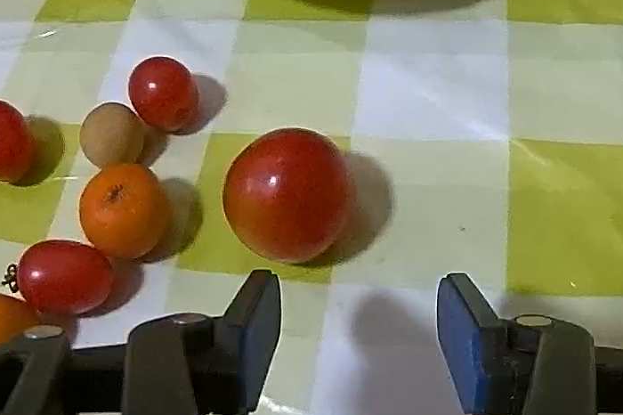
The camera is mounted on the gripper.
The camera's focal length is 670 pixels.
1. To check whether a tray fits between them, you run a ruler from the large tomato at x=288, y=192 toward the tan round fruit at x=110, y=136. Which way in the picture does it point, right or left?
left
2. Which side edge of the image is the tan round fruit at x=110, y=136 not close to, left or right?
right
